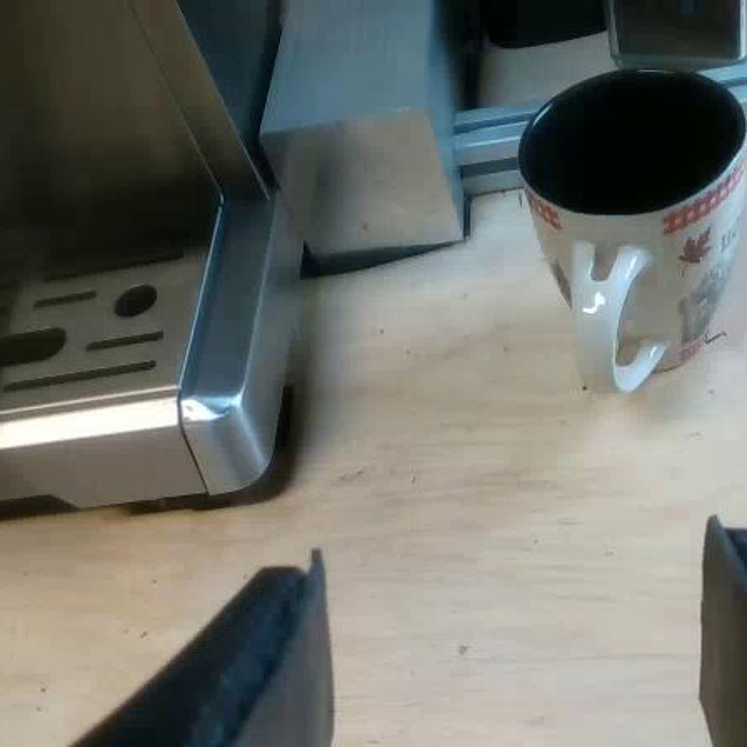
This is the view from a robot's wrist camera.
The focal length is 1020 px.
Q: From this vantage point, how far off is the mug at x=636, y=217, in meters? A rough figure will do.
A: 0.34
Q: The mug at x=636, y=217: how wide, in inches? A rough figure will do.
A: 3
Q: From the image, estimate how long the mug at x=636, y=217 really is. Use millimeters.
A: 122
